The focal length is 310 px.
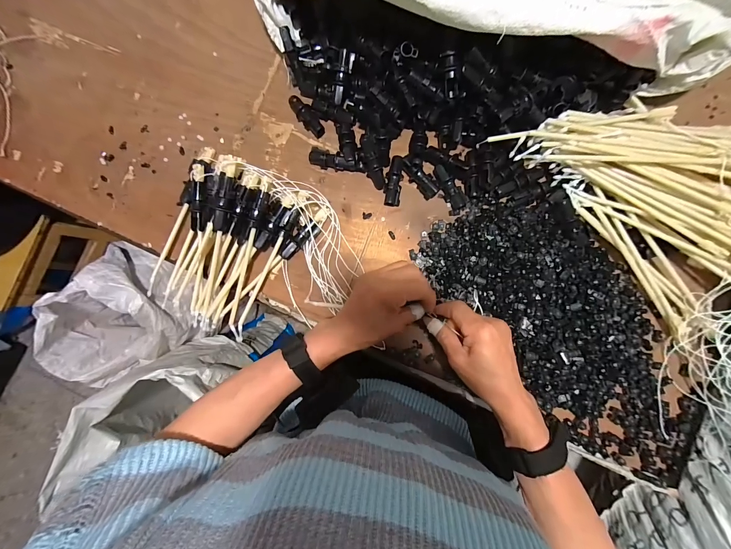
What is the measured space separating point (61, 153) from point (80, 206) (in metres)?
0.096

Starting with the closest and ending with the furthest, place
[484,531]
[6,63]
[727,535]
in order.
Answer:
1. [484,531]
2. [727,535]
3. [6,63]

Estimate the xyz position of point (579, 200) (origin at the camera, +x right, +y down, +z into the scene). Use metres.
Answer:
(0.272, -0.094, 0.392)

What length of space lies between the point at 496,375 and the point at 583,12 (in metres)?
0.350

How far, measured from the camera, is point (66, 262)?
0.798 metres

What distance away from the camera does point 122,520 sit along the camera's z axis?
204 millimetres

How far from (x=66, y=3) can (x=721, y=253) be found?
99.3cm

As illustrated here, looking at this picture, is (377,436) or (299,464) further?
(377,436)

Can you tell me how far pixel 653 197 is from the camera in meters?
0.364

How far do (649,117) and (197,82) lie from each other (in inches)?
24.11

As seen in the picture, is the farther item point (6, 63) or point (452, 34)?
point (6, 63)

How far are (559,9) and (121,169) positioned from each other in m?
0.596

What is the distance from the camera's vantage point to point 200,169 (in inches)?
16.53

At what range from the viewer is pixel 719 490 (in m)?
0.363

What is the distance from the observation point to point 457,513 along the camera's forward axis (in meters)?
0.209

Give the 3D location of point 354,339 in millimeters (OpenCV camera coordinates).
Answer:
(-11, 67, 320)

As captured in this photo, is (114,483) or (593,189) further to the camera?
(593,189)

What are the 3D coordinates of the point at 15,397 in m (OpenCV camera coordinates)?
(-1.297, 0.457, 1.143)

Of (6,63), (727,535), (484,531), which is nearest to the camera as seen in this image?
(484,531)

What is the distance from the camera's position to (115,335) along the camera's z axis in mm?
763

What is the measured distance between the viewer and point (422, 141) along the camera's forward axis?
0.422m

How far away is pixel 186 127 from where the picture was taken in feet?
1.541

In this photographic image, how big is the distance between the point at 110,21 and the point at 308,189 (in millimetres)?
430
